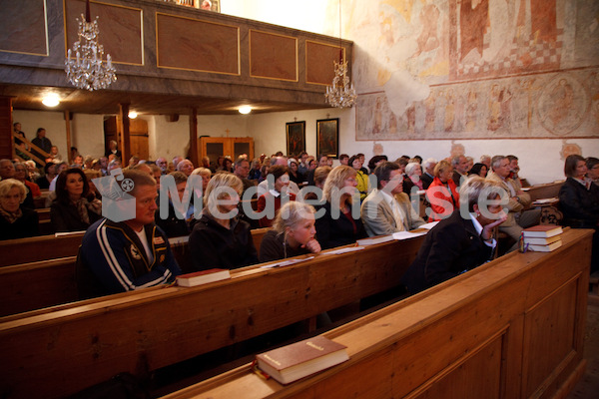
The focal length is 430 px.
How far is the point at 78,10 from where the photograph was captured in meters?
8.59

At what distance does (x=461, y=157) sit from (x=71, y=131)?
1356 centimetres

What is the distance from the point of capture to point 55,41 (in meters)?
8.40

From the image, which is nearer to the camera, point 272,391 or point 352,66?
point 272,391

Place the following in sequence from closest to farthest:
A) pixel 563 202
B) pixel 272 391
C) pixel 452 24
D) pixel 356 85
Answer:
pixel 272 391, pixel 563 202, pixel 452 24, pixel 356 85

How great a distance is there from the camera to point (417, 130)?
12.9 m

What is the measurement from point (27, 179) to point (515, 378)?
8712 mm

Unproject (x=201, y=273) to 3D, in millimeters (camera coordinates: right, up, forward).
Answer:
(-558, -422, 2449)

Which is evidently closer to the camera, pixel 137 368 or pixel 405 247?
pixel 137 368

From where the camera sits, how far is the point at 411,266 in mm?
3271

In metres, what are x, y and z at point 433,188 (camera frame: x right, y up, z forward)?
(1.88, 0.16, 6.04)

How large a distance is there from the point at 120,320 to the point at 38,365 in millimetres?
367

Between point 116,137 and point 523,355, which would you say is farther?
point 116,137

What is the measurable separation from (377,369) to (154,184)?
187 cm

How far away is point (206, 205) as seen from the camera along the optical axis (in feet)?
11.2

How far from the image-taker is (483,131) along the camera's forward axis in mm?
11492

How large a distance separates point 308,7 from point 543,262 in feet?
49.6

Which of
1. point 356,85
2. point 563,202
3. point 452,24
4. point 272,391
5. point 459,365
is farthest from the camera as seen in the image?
point 356,85

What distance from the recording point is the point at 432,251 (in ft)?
9.80

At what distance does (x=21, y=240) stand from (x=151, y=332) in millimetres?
2252

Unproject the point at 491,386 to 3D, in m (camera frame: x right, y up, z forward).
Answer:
(1.06, -1.04, 2.39)

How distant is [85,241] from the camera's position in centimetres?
257

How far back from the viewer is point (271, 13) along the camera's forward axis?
1773 cm
